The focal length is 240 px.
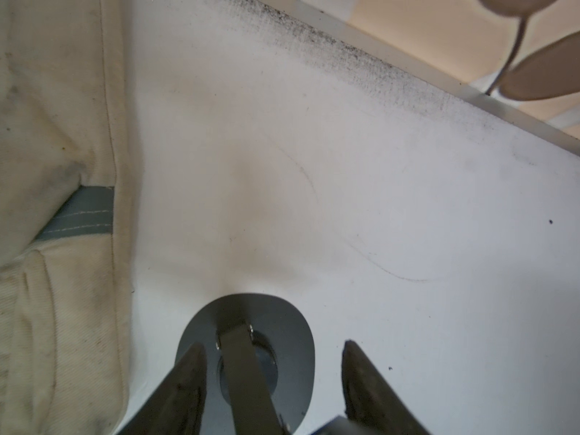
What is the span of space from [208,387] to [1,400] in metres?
0.088

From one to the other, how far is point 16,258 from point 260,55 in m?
0.174

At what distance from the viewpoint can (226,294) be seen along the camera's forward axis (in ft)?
0.466

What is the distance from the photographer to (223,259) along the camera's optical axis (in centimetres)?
14.4

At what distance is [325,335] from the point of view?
15.6 centimetres

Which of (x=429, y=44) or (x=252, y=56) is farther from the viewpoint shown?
(x=429, y=44)

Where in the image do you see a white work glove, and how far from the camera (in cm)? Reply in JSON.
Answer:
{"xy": [23, 225], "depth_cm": 10.3}

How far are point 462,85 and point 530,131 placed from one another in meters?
0.072

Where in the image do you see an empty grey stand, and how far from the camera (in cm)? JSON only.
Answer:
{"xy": [293, 339], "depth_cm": 14.7}

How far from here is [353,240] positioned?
169 millimetres

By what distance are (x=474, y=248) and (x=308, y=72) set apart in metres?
0.176

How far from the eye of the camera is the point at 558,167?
232 millimetres

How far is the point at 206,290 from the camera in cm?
13.9

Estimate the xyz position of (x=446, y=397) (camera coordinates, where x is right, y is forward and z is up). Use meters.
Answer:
(0.107, 0.175, -0.117)

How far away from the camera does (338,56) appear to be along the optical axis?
182mm

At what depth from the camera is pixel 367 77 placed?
0.613 feet

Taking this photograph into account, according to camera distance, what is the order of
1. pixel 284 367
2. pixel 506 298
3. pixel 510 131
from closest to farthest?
1. pixel 284 367
2. pixel 506 298
3. pixel 510 131

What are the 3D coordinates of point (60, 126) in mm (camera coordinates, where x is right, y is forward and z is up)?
(-112, 110, 41)

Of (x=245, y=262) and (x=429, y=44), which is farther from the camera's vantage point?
(x=429, y=44)
